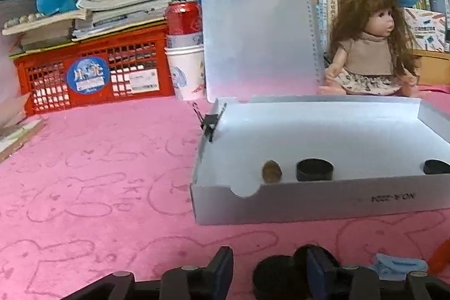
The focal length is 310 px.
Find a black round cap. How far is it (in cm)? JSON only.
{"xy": [311, 168], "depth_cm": 27.6}
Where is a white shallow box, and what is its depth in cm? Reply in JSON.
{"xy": [376, 142], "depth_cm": 35.2}
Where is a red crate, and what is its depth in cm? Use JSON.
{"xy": [136, 49], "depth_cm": 53.5}
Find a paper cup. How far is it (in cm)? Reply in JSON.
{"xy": [185, 62], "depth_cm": 50.7}
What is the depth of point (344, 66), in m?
0.571
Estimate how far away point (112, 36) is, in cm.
50.3
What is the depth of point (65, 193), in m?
0.264
